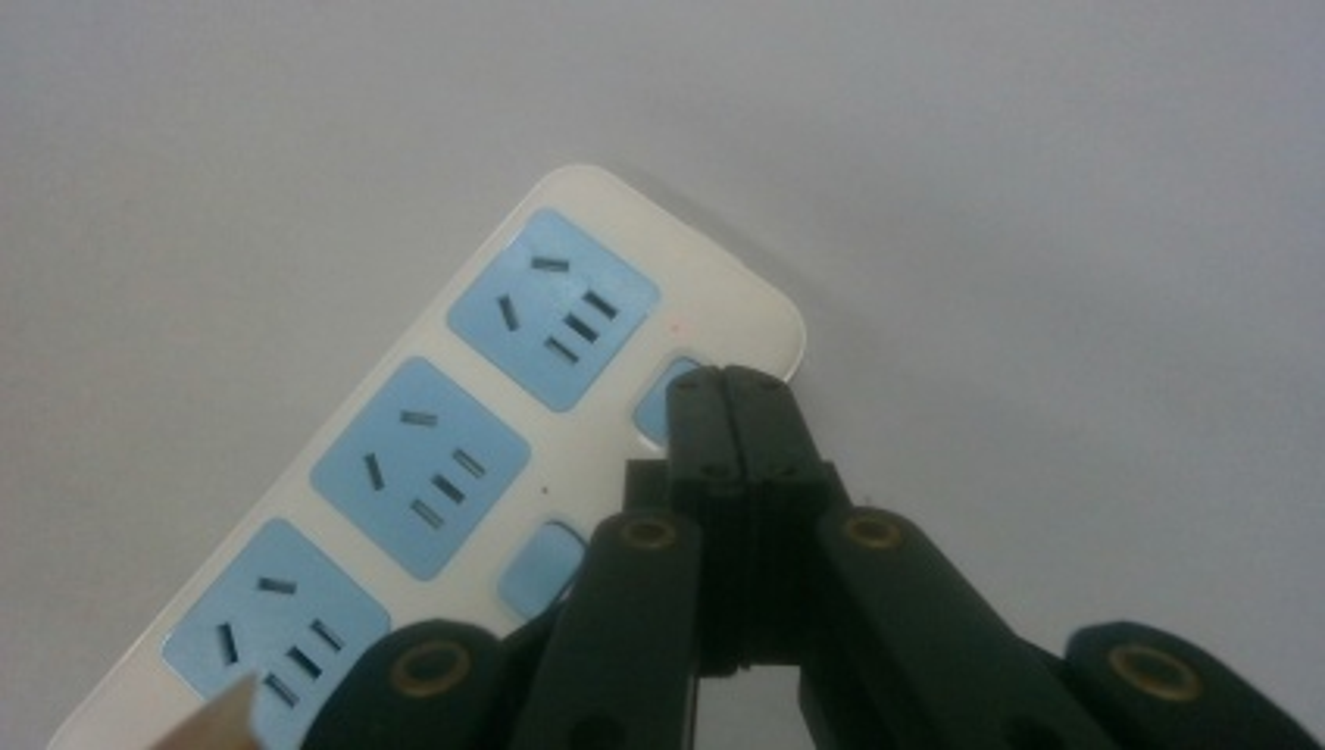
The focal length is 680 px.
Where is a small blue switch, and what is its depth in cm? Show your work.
Pixel: (535, 579)
Opposite edges: (513, 604), (573, 532)
Apparent size = √((573 - 513)² + (604 - 532)²) = 94 px
True size ≈ 1.8 cm
Depth = focal length · true size / apparent size = 680 · 1.8 / 94 = 13.0 cm
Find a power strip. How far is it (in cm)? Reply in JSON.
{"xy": [439, 501], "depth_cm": 13.5}
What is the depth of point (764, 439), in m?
0.089
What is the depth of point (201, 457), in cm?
16.9
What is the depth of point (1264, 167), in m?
0.177
